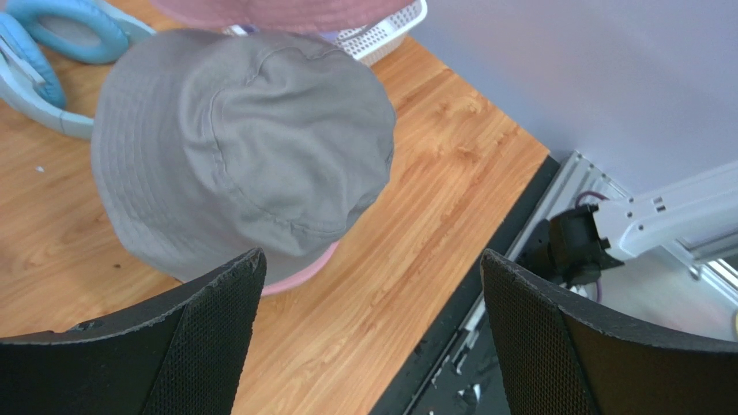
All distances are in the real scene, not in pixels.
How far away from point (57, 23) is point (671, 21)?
832 mm

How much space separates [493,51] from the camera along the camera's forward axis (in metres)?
0.708

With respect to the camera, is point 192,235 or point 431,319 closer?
point 192,235

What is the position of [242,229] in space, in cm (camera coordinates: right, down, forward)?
(-8.5, 1.2, 24.0)

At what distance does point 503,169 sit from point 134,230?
57.1 cm

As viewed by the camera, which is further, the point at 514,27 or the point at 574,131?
the point at 574,131

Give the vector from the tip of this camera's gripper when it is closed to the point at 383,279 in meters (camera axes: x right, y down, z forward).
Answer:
(0.012, 0.072, 0.349)

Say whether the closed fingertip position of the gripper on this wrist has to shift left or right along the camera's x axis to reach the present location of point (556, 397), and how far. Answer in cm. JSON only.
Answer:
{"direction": "right", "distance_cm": 4.4}

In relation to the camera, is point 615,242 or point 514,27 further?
point 514,27

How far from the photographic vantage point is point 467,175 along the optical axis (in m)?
0.631

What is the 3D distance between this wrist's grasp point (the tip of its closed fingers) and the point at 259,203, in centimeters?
11.8

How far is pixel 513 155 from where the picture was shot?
0.689 m

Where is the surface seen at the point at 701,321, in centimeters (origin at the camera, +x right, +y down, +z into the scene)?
(56.0, 19.0, 63.3)

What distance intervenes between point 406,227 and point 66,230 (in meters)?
0.412

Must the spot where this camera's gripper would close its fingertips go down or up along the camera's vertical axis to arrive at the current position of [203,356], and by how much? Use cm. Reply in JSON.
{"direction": "down", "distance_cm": 1.9}

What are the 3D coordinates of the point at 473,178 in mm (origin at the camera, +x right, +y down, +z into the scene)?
(166, -54, 631)

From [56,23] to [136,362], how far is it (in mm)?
575

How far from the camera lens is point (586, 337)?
0.076 metres

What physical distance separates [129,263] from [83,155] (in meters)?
0.156

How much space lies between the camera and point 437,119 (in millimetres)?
671

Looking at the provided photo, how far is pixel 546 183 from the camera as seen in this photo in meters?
0.695

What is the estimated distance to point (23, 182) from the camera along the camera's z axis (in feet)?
1.377

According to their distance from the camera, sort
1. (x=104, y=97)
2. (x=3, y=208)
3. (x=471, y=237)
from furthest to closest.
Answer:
1. (x=471, y=237)
2. (x=3, y=208)
3. (x=104, y=97)

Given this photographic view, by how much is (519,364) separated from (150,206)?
10.47 inches

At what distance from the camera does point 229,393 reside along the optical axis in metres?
0.115

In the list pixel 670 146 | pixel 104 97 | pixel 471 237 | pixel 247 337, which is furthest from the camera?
pixel 670 146

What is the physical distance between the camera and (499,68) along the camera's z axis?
722 mm
